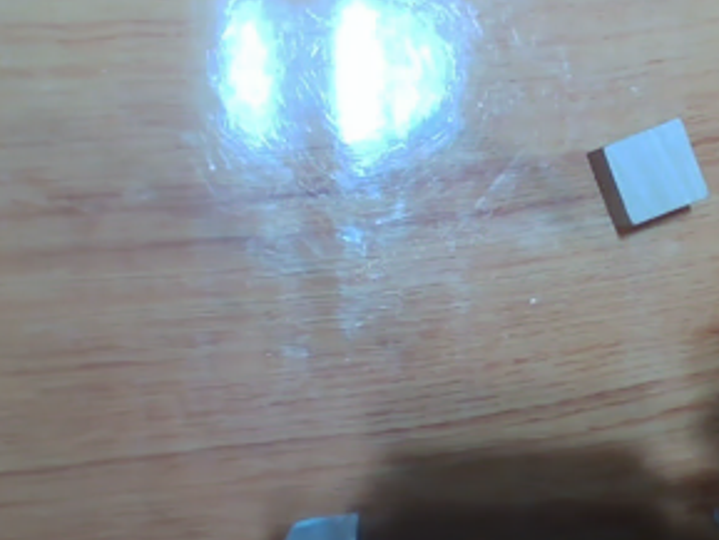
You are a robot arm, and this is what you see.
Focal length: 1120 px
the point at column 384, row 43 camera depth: 42.5 cm
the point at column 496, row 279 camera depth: 42.7 cm
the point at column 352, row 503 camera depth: 42.9 cm
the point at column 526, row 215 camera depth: 42.6 cm
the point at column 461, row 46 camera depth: 42.4 cm
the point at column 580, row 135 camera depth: 42.5 cm
